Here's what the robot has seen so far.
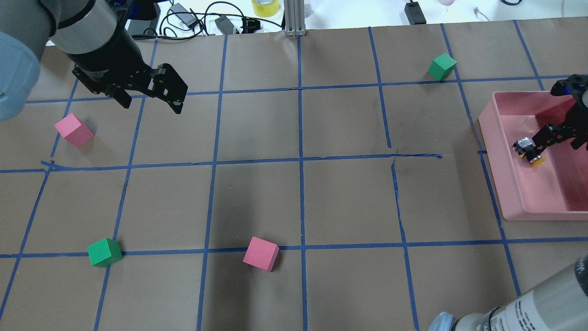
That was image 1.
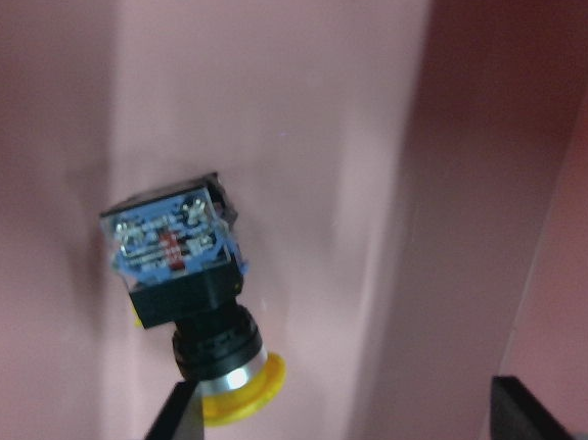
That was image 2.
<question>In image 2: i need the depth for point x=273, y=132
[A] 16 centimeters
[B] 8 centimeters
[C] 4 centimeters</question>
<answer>A</answer>
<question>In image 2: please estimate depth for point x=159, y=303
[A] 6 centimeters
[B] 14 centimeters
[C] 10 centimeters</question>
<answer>B</answer>
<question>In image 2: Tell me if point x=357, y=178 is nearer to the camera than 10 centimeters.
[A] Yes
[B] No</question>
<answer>B</answer>
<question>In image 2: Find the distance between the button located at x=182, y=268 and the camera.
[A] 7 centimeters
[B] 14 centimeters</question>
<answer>B</answer>
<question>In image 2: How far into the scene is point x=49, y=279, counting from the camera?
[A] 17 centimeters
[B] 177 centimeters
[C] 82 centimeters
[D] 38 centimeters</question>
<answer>A</answer>
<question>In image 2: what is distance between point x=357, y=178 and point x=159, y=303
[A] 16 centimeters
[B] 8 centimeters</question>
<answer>B</answer>
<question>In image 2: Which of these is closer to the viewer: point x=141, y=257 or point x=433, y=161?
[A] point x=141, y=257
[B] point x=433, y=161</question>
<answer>A</answer>
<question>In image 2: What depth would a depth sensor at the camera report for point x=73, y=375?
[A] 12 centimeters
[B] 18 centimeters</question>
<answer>B</answer>
